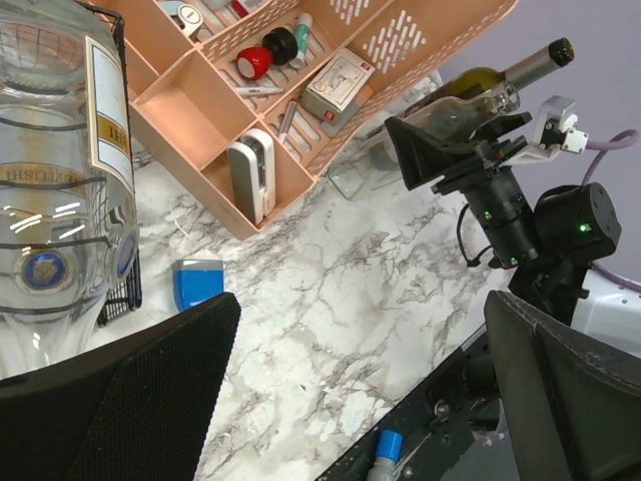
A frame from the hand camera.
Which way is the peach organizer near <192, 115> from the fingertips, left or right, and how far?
0.183 m left
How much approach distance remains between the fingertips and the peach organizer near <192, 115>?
approx. 0.303 m
